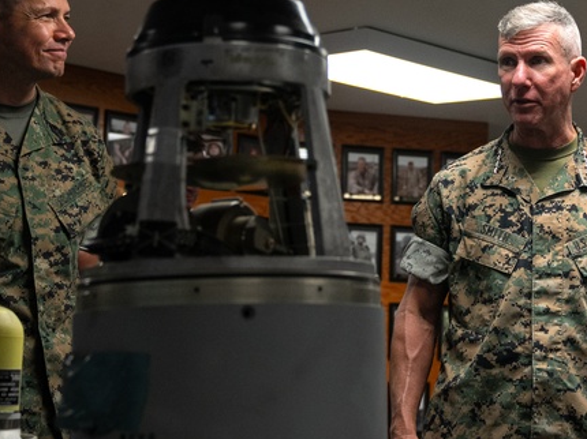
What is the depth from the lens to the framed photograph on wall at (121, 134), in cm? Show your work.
Opposite edges: (121, 112), (117, 165)
Physical size parallel to the image plane ~ 33.6 cm
Size in the image = sqrt((121 - 117)**2 + (165 - 112)**2) = 53 px
Focal length ~ 1220 px
Depth = focal length * physical size / size in the image = 1220 * 33.6 / 53 = 773.4 cm
